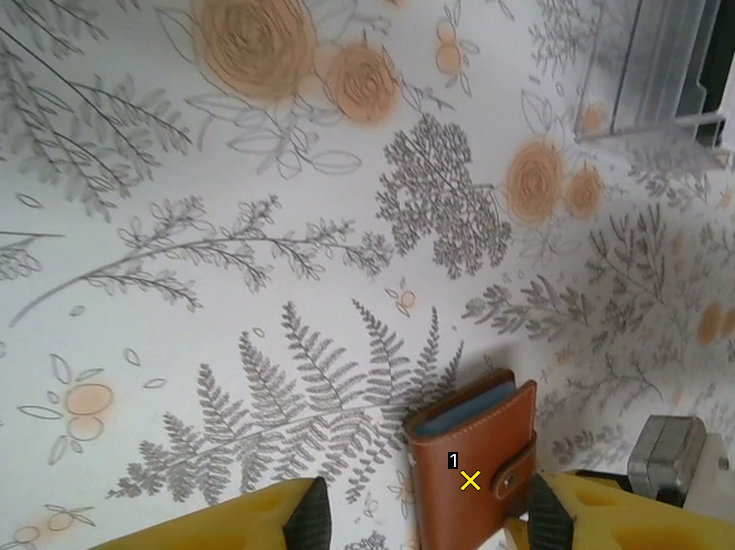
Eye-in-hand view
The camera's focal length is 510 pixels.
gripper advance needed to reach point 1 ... 12.5 cm
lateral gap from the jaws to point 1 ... 2.4 cm to the right
